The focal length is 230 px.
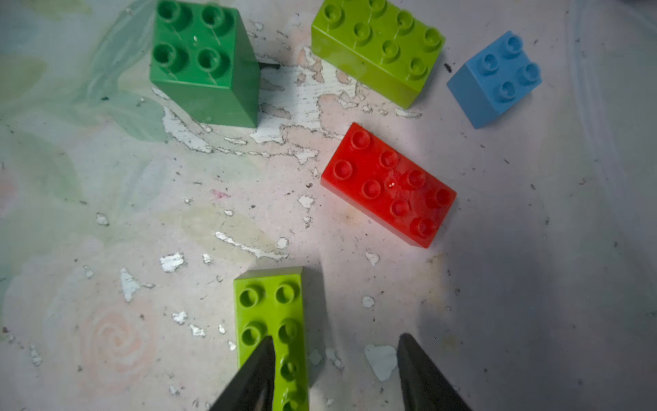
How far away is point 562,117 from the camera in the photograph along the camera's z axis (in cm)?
14.8

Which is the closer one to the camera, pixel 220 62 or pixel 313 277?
pixel 220 62

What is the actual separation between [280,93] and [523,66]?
0.133 m

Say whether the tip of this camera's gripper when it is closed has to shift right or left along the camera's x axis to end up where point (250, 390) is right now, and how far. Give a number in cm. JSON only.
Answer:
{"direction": "left", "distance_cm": 2.5}

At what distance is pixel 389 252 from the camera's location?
13.5 cm

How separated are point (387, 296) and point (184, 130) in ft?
0.475

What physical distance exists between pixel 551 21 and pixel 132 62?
10.21 inches

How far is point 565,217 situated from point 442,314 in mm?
98

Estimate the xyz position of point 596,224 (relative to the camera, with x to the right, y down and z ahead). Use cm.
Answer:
(16.9, 0.7, 14.7)

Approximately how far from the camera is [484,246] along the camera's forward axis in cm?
14.0

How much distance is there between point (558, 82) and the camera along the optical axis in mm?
149

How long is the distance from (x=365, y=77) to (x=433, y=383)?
0.446 feet

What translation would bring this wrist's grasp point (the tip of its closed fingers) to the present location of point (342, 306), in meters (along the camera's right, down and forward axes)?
(0.006, 0.000, 0.036)

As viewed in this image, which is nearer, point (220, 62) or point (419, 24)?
point (220, 62)

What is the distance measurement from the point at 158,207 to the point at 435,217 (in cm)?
14.9

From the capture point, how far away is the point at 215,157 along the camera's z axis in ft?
0.427

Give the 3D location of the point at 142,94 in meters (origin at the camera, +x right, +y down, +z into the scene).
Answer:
(-0.106, -0.061, 0.128)

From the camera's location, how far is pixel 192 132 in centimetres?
13.0

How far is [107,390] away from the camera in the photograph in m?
0.120

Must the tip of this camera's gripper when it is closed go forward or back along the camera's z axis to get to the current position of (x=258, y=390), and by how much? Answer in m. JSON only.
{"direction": "back", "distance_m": 0.020}

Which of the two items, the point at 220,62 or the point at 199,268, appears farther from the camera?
the point at 199,268

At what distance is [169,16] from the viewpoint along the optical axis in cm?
9.6

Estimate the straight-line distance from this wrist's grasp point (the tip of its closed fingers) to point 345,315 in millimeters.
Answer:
37

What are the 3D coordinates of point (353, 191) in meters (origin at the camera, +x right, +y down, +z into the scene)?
(0.011, -0.010, 0.118)

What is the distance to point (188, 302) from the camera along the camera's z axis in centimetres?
12.5
